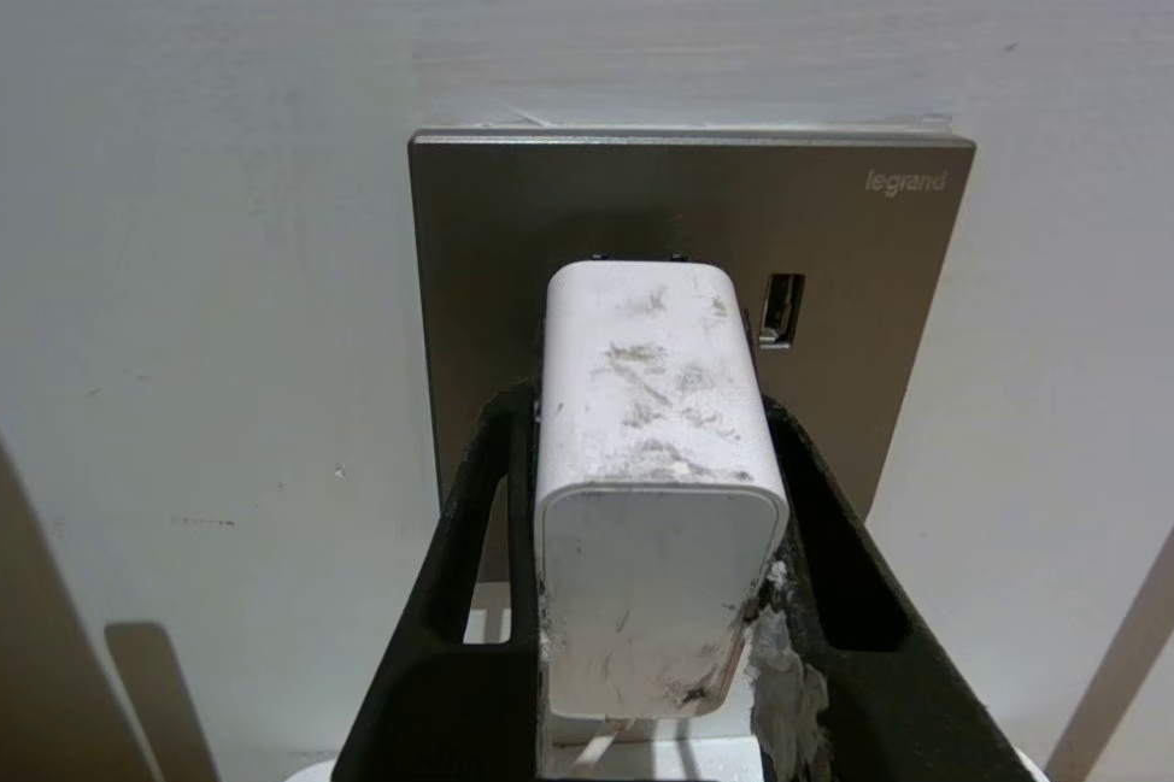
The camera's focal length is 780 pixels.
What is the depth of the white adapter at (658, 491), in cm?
9.1
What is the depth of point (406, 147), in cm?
11.6
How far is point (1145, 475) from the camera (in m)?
0.167
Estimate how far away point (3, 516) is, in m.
0.159
